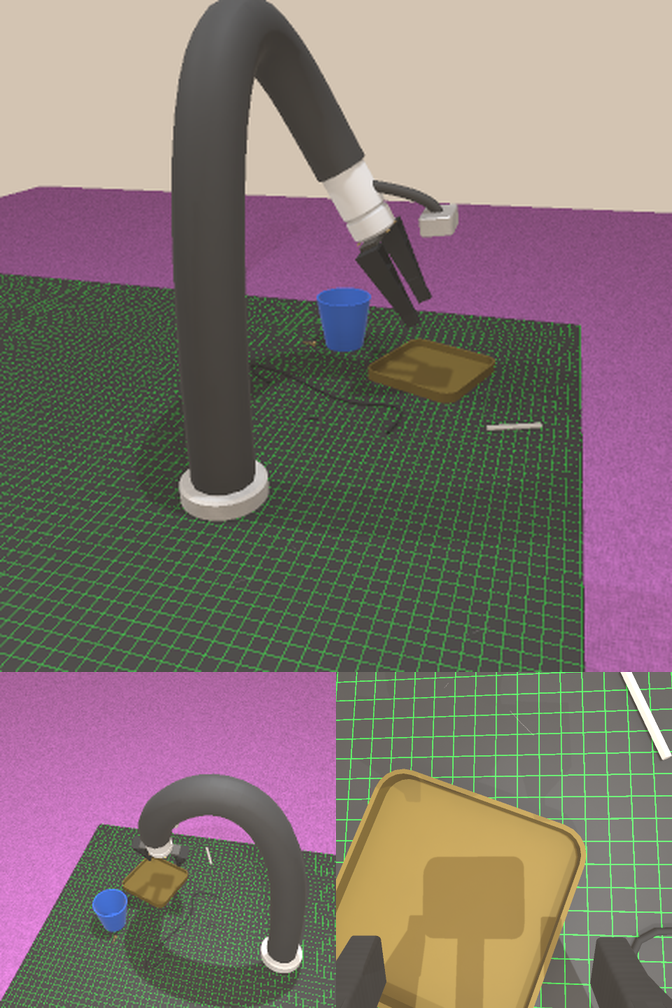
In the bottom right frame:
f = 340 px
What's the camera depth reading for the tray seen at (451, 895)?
Approximately 208 millimeters.

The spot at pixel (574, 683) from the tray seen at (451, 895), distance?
Approximately 161 millimeters.

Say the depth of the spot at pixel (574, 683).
Approximately 226 millimeters.

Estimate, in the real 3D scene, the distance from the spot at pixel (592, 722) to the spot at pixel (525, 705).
Approximately 46 millimeters.

